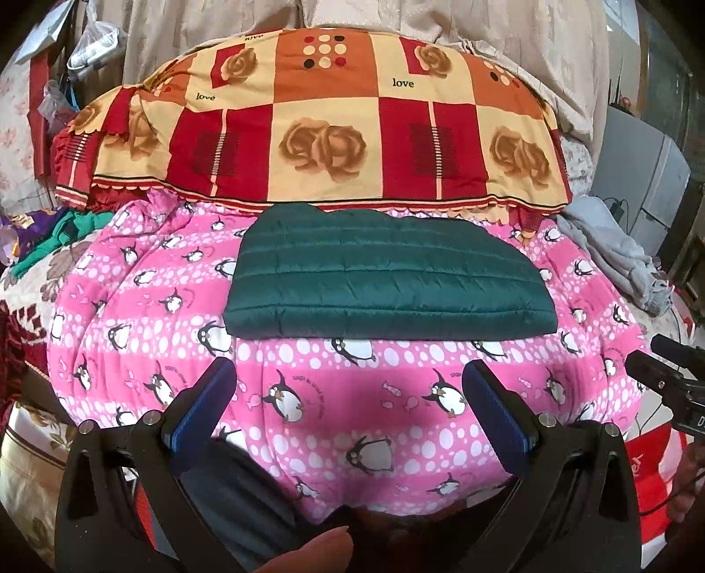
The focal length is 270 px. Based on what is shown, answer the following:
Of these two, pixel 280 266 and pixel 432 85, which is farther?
pixel 432 85

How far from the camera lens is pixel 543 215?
0.566 m

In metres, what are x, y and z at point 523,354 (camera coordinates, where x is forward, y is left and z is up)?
(0.332, -0.256, -0.097)

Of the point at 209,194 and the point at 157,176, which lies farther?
the point at 209,194

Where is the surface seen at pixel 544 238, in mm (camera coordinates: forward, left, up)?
(551, -495, 127)

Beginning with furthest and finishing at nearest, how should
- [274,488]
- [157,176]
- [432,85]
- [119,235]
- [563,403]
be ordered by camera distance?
[432,85] > [157,176] > [119,235] > [563,403] > [274,488]

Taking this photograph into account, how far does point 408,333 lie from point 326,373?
0.107 meters

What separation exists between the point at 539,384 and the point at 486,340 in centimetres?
10.9

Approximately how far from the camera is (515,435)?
0.064 meters

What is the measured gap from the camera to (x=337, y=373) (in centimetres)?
30.7

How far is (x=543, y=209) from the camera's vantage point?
562mm

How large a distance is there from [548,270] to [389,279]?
475mm

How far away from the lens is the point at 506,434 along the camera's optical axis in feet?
0.228

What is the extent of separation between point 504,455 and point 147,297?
493 millimetres

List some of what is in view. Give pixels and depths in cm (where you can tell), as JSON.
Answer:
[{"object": "grey cabinet", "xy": [639, 176]}, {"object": "dark green quilted jacket", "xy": [387, 282], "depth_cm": 29.5}, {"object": "pink penguin blanket", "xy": [309, 396], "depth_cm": 28.7}]

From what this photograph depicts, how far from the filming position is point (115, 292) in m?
0.376

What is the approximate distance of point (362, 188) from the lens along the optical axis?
603 millimetres

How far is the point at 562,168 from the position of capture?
537 mm
